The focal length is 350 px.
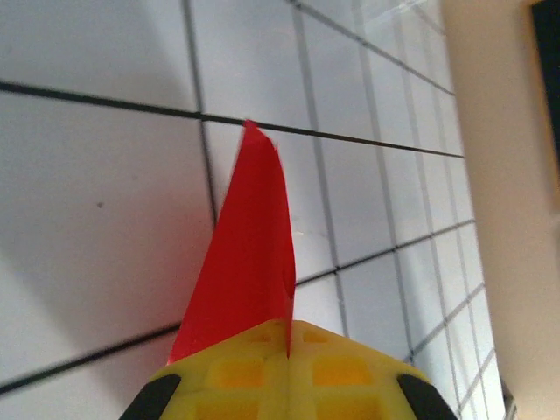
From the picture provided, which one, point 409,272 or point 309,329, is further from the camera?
point 409,272

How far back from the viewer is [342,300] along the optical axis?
24.9 centimetres

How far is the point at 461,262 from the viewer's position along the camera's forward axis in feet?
1.521

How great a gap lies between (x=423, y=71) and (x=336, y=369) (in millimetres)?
472

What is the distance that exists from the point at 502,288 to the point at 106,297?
2.076 feet

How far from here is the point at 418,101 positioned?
0.422 m

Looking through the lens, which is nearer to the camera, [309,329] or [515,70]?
[309,329]

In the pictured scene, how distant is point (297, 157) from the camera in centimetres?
23.2

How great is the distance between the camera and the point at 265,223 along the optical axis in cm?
13.5

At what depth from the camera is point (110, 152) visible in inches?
5.58

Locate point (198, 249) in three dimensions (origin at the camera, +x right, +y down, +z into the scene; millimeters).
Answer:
(-39, 18, 166)

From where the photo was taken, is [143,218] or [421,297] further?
[421,297]

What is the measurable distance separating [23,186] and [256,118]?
12.6cm

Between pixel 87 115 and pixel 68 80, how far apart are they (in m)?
0.014

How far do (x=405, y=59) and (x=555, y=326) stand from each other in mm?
474

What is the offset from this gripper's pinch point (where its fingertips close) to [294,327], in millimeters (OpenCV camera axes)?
(2, -6, -10)

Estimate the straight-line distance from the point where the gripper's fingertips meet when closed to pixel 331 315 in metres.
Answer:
0.152

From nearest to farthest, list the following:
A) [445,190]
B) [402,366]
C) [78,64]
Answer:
[402,366]
[78,64]
[445,190]

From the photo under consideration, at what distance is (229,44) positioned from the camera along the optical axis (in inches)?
7.85

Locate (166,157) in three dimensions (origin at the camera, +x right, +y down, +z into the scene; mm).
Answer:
(-52, -26, 160)

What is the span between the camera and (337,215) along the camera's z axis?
25.8 cm

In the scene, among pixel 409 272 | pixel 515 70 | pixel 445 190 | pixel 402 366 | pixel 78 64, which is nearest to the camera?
pixel 402 366

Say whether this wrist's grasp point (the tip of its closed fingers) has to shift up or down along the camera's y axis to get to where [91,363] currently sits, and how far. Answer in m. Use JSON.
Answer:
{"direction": "down", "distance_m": 0.022}

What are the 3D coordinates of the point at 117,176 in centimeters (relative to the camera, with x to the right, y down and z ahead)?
(-6.7, -1.5, 14.3)

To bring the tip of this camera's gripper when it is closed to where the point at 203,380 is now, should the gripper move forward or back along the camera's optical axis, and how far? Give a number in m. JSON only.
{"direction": "back", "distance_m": 0.030}

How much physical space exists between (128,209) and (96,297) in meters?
0.037

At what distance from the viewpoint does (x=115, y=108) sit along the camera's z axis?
14.6 cm
